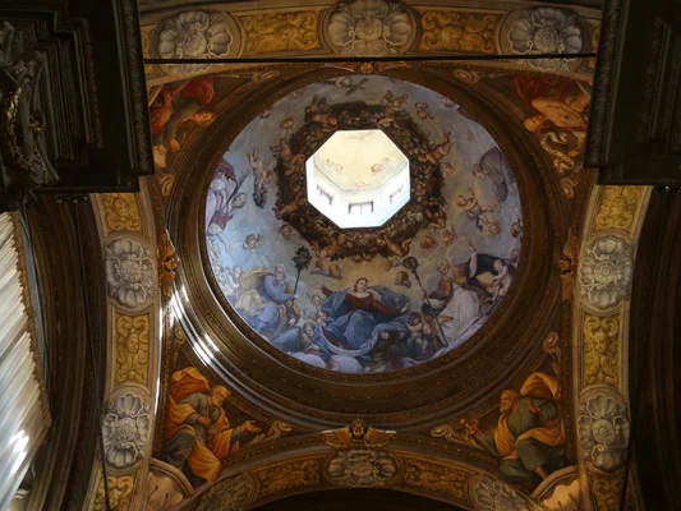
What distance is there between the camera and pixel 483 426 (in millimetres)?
14010

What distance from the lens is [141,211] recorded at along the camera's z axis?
12685mm

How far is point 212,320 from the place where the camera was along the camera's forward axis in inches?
584

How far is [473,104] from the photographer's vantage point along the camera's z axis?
13.3m

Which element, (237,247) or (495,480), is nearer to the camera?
(495,480)

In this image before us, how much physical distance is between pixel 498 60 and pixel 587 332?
15.1 feet

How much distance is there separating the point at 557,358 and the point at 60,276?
7.76m

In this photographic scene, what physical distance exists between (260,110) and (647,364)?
7.07m

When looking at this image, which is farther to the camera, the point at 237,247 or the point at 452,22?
the point at 237,247

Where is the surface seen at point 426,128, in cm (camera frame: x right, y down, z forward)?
(168, -249, 1663)

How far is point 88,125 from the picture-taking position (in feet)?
26.9

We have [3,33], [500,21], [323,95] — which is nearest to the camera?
[3,33]

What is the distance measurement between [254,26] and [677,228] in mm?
6488

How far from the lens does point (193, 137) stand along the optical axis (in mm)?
13045

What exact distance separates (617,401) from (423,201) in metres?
6.13

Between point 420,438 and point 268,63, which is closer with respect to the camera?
point 268,63

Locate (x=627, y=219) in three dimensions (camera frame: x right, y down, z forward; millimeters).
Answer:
(4177, -529, 12339)

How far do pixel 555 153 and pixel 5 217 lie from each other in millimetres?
7832

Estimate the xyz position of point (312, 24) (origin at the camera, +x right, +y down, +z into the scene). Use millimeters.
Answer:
(-361, -2961, 10898)

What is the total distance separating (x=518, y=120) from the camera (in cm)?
1284

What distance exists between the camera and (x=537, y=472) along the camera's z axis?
13.4 m

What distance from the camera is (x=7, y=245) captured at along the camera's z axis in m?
10.3

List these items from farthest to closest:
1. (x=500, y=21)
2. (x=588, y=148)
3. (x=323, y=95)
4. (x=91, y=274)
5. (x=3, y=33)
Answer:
(x=323, y=95) → (x=91, y=274) → (x=500, y=21) → (x=588, y=148) → (x=3, y=33)
